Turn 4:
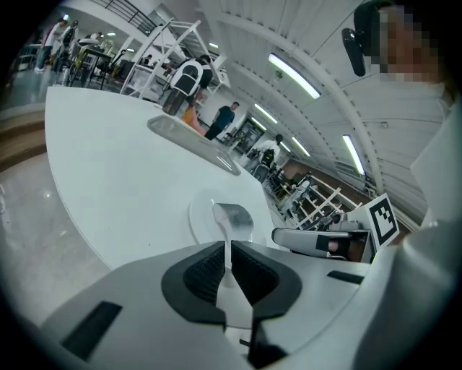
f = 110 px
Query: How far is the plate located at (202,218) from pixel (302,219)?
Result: 451cm or so.
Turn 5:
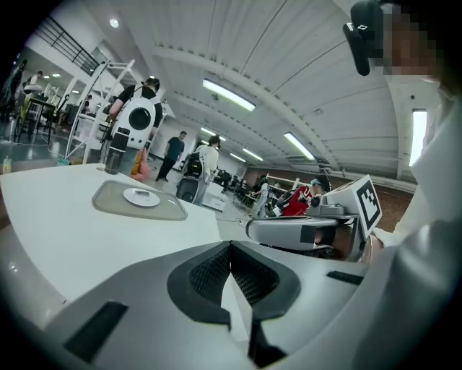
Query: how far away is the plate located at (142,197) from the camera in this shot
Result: About 40cm.
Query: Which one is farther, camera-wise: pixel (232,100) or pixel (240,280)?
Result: Pixel (232,100) is more distant.
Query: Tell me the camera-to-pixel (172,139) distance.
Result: 300cm.
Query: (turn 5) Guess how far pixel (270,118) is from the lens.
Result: It's roughly 268cm from the lens.
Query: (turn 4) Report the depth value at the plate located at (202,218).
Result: Somewhere near 15cm.
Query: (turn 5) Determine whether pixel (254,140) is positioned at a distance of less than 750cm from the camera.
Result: Yes.
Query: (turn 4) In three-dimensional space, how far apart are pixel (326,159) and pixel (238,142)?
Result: They're about 413cm apart.
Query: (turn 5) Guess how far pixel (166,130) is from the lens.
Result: Close to 483cm.
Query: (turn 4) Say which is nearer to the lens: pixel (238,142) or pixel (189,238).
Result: It looks like pixel (189,238) is nearer.
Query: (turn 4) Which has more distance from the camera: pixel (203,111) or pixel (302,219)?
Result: Pixel (203,111) lies farther out.
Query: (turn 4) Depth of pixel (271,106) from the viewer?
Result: It's roughly 390cm from the lens.
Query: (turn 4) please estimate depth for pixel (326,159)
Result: That's 378cm.
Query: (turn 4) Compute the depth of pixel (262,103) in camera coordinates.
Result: 418cm, roughly.
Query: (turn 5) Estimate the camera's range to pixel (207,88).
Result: I'd say 235cm.
